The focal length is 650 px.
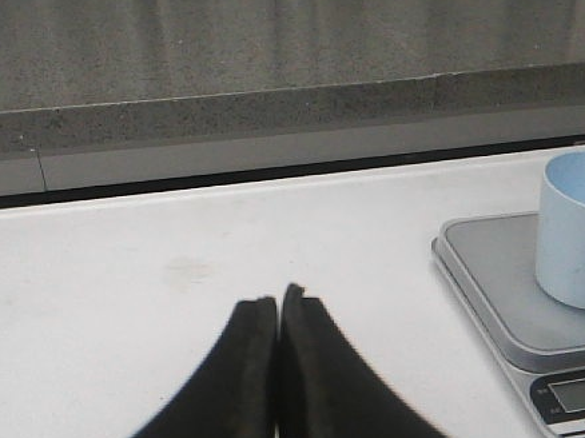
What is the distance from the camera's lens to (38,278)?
0.516 m

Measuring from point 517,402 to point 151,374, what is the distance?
0.760ft

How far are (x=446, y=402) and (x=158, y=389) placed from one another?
7.12 inches

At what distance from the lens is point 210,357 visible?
10.1 cm

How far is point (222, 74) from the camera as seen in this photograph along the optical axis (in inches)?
24.49

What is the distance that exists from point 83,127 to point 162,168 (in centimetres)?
8.3

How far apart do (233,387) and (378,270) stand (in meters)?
0.442

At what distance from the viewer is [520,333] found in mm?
416

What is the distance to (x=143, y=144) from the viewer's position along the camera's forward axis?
59.9 centimetres

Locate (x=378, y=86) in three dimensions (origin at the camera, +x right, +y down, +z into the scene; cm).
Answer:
(7.9, -12.3, 60.2)

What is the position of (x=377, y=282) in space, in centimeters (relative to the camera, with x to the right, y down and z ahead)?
(6.6, 4.9, 51.1)

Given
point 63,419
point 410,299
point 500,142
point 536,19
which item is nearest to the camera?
point 63,419

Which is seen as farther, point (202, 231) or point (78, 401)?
point (202, 231)

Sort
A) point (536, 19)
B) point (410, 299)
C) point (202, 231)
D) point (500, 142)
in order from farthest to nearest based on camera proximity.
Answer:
point (536, 19) > point (500, 142) > point (202, 231) > point (410, 299)

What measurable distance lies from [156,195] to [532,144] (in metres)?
0.396

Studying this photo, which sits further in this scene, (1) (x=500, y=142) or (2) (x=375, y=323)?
(1) (x=500, y=142)

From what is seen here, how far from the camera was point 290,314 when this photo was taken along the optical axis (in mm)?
115

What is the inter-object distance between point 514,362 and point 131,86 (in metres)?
0.398

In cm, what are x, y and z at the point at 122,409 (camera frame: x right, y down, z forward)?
(-10.5, 11.7, 40.9)

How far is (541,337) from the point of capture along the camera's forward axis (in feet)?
1.357

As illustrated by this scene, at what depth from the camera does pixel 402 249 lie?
0.547 metres

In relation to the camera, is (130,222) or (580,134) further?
(580,134)

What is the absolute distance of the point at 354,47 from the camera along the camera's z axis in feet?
2.234
